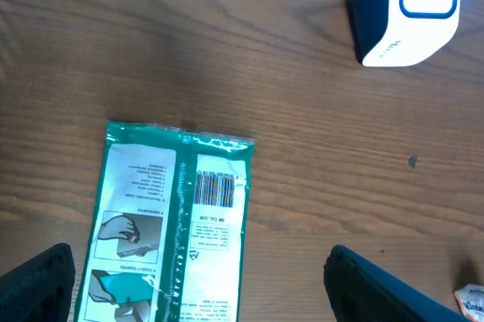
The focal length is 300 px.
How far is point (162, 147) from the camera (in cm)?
27.8
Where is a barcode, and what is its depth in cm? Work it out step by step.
Location: (214, 183)
Endpoints: (195, 187), (233, 191)
Size in pixels = √((233 − 195)² + (191 − 187)²) = 38 px
Actual size ≈ 3.5 cm
Depth = focal length × actual size / size in pixels = 300 × 3.5 / 38 = 27.6 cm
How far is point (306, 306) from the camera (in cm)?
28.9
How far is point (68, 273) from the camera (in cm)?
9.2
